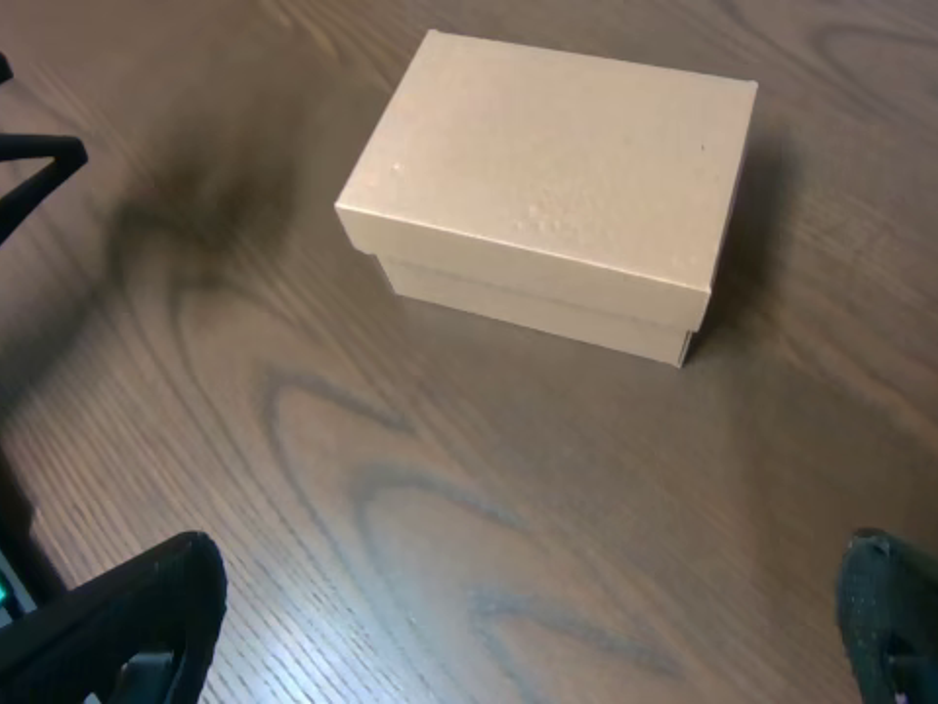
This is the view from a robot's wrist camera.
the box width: 19.0 cm
